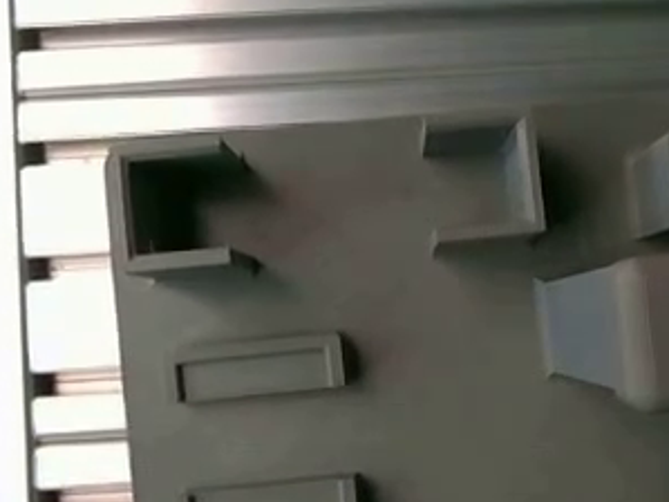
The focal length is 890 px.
Could you estimate how far the surface at (256, 500) is from the camera? Roughly is fine.
29 cm
Estimate depth: the surface at (576, 402). Roughly is fine.
29 cm
Estimate depth: the grey fixture tray at (423, 413). Roughly is fine.
29 cm
depth of the surface at (229, 211)
Roughly is fine.
30 cm
What's the camera's distance to the surface at (403, 16)? Roughly is fine.
31 cm
Checking: how far is the surface at (392, 294) from my camera right now? Roughly is fine.
30 cm
Find out if the surface at (334, 485) is farther than 20 cm from the camera
yes
